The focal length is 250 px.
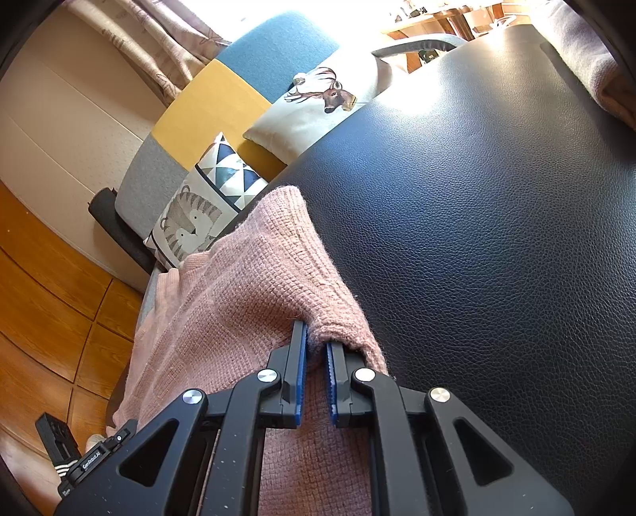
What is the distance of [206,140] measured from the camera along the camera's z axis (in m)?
0.712

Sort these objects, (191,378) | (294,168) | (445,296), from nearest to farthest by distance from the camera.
(445,296), (191,378), (294,168)

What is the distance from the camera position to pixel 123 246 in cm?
89.4

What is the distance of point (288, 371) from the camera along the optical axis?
86mm

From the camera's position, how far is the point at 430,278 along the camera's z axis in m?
0.110

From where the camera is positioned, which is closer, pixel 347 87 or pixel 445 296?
pixel 445 296

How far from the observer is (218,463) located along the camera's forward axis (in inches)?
1.63

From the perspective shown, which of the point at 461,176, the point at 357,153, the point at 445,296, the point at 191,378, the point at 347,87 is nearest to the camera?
the point at 445,296

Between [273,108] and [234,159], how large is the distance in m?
0.202

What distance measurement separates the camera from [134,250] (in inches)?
35.99

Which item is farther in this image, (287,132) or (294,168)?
(287,132)

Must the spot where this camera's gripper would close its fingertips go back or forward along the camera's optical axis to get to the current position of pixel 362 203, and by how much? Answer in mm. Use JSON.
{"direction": "forward", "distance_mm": 43}

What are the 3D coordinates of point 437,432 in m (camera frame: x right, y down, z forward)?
(0.037, 0.050, 0.054)

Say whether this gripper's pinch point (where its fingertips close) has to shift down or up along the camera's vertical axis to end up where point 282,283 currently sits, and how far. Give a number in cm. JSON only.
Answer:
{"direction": "up", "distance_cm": 2.7}

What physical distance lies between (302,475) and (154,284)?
2.970ft

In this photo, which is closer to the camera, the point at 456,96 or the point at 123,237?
the point at 456,96

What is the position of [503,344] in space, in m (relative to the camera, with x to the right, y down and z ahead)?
(0.075, 0.031, 0.072)

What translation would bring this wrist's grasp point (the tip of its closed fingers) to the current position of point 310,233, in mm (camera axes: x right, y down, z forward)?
(-3, -59, 36)

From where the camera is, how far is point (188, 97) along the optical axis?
2.108 feet

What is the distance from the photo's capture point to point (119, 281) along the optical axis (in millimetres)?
1161

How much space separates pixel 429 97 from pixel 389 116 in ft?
0.170

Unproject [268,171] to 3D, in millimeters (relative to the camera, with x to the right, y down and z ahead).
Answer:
(-149, -317, 771)

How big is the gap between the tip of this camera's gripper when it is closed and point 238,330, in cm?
5.2

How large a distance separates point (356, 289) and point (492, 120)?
0.165 m

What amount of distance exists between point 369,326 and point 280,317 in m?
0.047

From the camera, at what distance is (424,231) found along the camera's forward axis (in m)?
0.126

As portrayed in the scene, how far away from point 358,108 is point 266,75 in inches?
14.17
